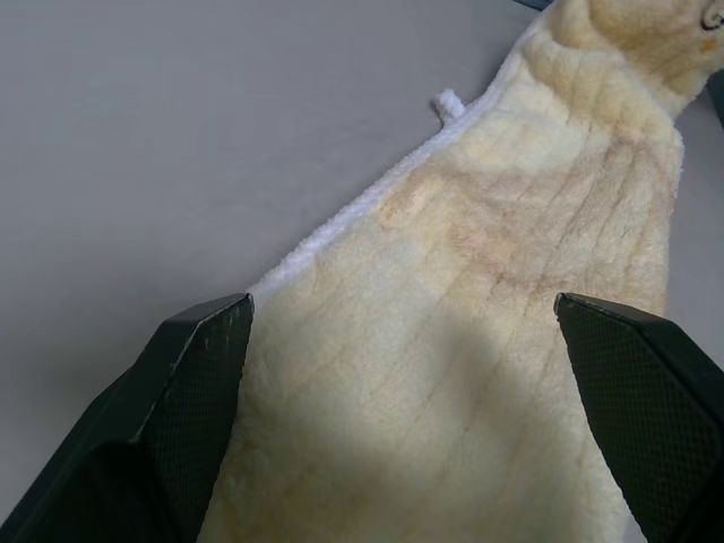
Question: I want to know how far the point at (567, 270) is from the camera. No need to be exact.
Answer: Approximately 148mm.

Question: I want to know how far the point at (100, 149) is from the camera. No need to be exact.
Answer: Approximately 155mm.

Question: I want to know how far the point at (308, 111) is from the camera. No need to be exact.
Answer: Approximately 201mm.

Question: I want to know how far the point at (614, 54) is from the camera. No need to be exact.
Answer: Approximately 220mm.

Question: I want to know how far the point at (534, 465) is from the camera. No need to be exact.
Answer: Approximately 106mm.

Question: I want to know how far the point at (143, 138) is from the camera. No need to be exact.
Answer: Approximately 164mm.

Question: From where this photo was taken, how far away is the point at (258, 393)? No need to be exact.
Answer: Approximately 100mm.

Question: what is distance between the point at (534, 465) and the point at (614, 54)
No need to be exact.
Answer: Approximately 212mm.

